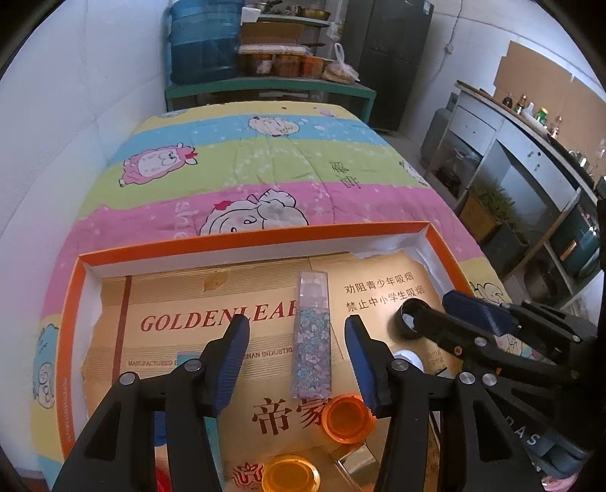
<question>The surface at (x=328, y=350) — depth?</question>
<answer>12.3cm, roughly.</answer>
<question>Guess how far the surface at (x=310, y=383) is from the lens.</question>
<answer>Looks like 10.8cm.</answer>
<question>Estimate depth: the surface at (x=424, y=213).</question>
<answer>The surface at (x=424, y=213) sits about 25.7cm away.</answer>
<question>I'd like the distance from the camera to the surface at (x=441, y=143).</question>
<answer>That's 111.0cm.</answer>
<question>Depth of the surface at (x=327, y=408) from the viewer?</question>
<answer>11.0cm or so.</answer>
<question>Find the distance between the surface at (x=269, y=256) and the camera.</question>
<answer>The camera is 17.5cm from the surface at (x=269, y=256).</answer>
<question>what depth is the surface at (x=212, y=205) at</question>
<answer>About 21.4cm.</answer>
